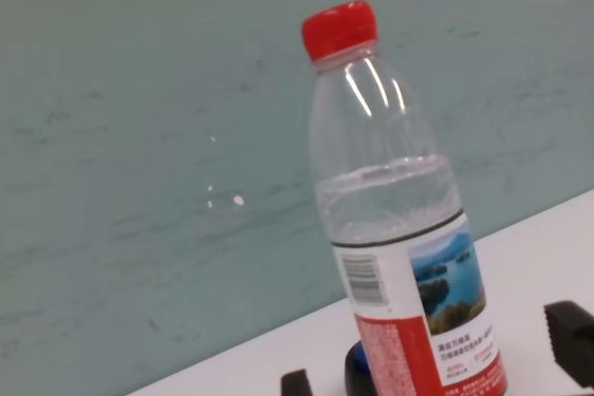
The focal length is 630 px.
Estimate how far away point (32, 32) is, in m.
0.485
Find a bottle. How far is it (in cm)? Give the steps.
Location: (394, 219)
Edge pixels: (327, 233), (458, 193)
Size in the image = √((458 - 327)² + (233 - 193)²) = 137 px
Actual size ≈ 6.2 cm
Distance from the camera = focal length × actual size / size in the image = 630 × 6.2 / 137 = 28.5 cm
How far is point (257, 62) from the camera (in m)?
0.558
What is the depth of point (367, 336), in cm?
30.4
